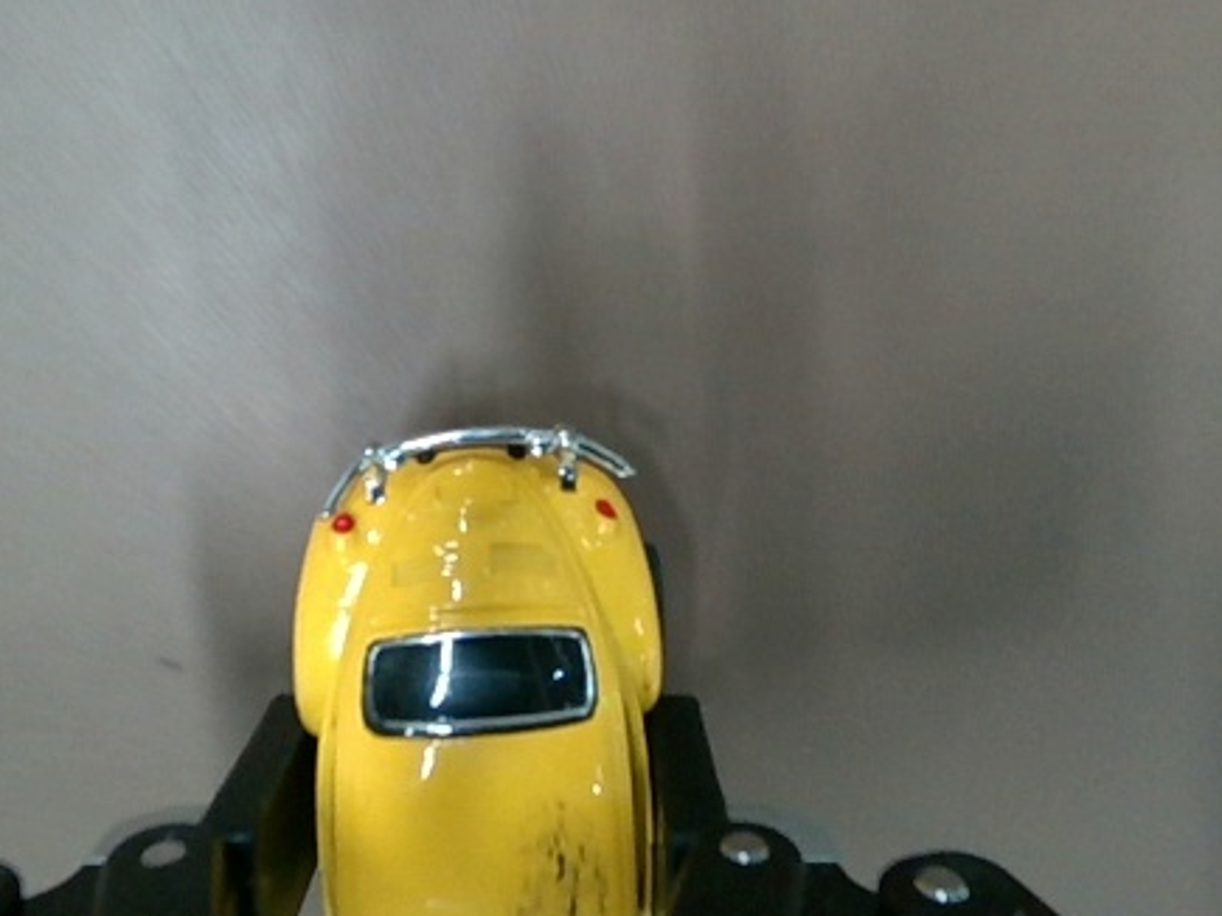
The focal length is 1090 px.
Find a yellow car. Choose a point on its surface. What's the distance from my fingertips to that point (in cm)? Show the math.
Where the fingertips would meet: at (482, 752), depth ≈ 16.4 cm
Yellow car: at (473, 723), depth ≈ 12.6 cm
Ahead = object depth − fingertip depth = 12.6 − 16.4 = -3.8 cm
Right of the fingertips ≈ 0.1 cm
Down from the fingertips ≈ -1.8 cm
Total distance = √(ahead² + right² + down²) = √((-3.8)² + 0.1² + (-1.8)²) = 4.2 cm
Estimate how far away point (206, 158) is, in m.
0.165
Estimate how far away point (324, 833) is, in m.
0.128
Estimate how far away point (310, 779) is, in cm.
15.1
